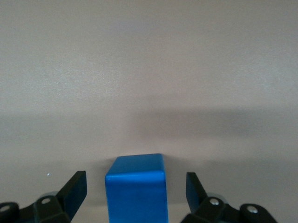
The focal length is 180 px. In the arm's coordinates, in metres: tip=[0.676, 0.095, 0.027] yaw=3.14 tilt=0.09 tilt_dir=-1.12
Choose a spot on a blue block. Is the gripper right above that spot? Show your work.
Blue block: at (136, 187)
Where the gripper would land: (138, 177)
Offset right in the image ≈ 0.001 m
Offset up in the image ≈ -0.001 m
Image right, in the arm's axes = (cos(yaw), sin(yaw)) = (cos(3.14), sin(3.14)) = (-1.000, 0.002)
Image up, in the arm's axes = (-sin(yaw), cos(yaw)) = (-0.002, -1.000)
Move = offset right * image right + offset up * image up = 0.001 * (-1.000, 0.002) + (-0.001) * (-0.002, -1.000) = (-0.001, 0.001) m
New position = tip + move = (0.676, 0.095) + (-0.001, 0.001) = (0.675, 0.096) m
Length of the move = sqrt((-0.001)^2 + 0.001^2) = 0.001 m
Lined up (within 0.02 m)? 0.001 < 0.02, so yes
